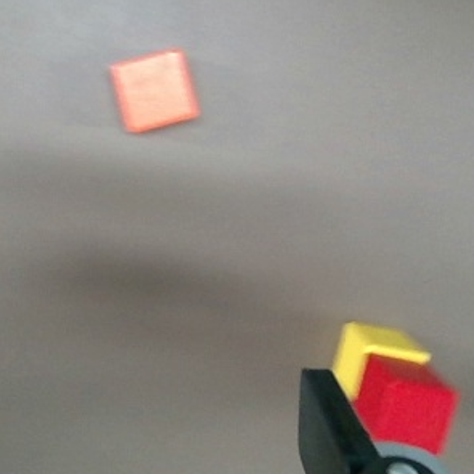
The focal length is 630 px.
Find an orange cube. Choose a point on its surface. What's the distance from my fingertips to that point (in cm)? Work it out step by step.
Where the fingertips would meet: at (118, 382), depth ~ 16.4 cm
Orange cube: at (156, 92), depth ~ 43.9 cm
Forward = object depth - fingertip depth = 43.9 - 16.4 = 27.5 cm
Right of the fingertips ~ 1.0 cm
Down from the fingertips ~ -10.0 cm
Straight-line distance = sqrt(forward**2 + right**2 + down**2) = sqrt(27.5**2 + 1.0**2 + (-10.0)**2) = 29.3 cm
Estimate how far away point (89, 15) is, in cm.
47.2
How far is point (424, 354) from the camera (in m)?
0.476
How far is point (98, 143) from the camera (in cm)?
48.4
